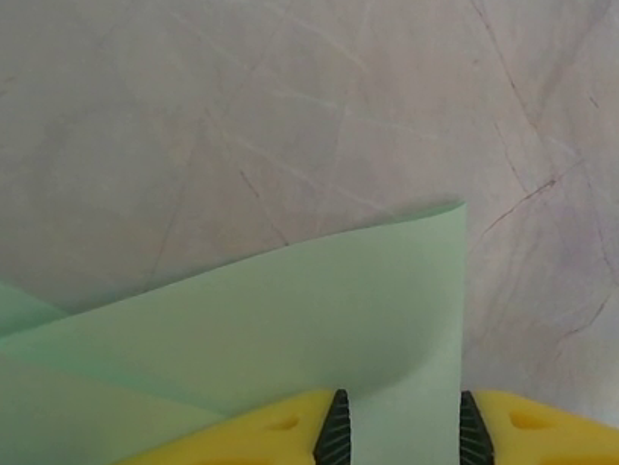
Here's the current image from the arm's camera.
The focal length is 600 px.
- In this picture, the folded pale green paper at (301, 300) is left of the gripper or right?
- Left
